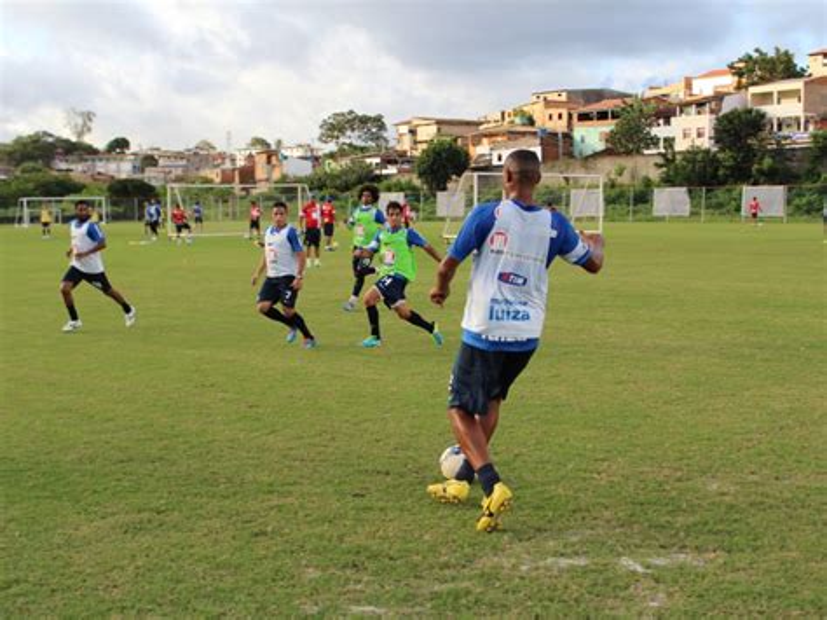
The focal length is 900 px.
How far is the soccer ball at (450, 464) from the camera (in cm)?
537.9
